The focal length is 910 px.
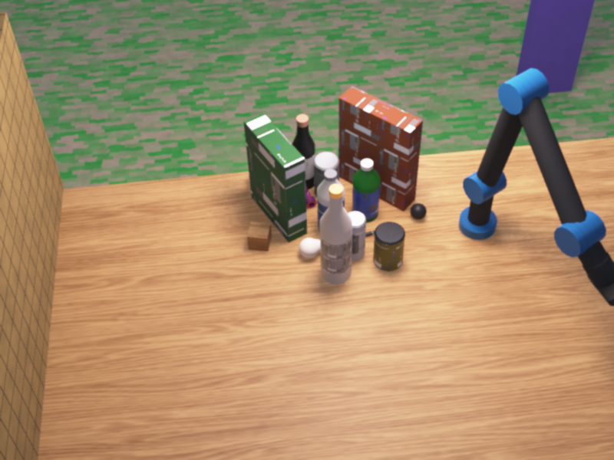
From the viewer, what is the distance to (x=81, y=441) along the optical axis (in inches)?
77.01

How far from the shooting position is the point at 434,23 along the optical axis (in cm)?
440.1

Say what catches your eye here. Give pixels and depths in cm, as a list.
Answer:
- cube (259, 236): 225.6 cm
- bottle (335, 239): 208.8 cm

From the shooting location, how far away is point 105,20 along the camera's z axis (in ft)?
14.701

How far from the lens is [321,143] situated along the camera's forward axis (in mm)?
3874

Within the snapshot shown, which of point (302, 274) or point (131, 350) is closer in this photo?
point (131, 350)

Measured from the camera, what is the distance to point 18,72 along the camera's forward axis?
2.090 metres

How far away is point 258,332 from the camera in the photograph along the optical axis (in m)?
2.131

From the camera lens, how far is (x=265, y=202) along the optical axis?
2328 millimetres

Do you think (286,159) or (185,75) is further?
(185,75)

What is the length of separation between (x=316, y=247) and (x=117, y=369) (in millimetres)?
561

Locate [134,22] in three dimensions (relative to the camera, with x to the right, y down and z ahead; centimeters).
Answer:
(-84.8, -102.2, 446.3)

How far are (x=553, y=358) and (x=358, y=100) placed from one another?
77.1 cm

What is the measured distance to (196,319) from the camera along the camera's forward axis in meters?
2.159

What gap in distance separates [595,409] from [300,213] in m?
0.823

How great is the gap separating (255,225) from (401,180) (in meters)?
0.385

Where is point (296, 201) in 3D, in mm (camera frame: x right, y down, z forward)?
(-25, -70, 2209)

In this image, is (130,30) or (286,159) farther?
(130,30)
